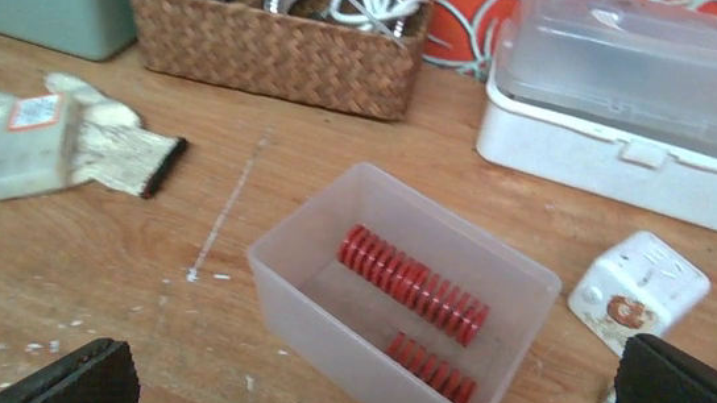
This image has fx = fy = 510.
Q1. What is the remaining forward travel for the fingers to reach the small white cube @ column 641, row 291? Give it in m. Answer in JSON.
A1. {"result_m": 0.182}

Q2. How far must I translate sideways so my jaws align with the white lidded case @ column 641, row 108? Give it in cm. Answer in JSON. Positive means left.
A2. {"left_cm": -20.4}

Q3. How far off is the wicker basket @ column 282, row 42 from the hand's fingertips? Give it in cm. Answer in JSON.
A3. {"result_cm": 38.6}

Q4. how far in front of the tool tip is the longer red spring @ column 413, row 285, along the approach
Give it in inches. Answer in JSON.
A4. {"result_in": 7.4}

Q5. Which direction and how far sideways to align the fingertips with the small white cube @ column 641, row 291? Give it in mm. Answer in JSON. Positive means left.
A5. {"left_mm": -161}

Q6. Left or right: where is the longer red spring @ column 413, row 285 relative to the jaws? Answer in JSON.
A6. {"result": "right"}

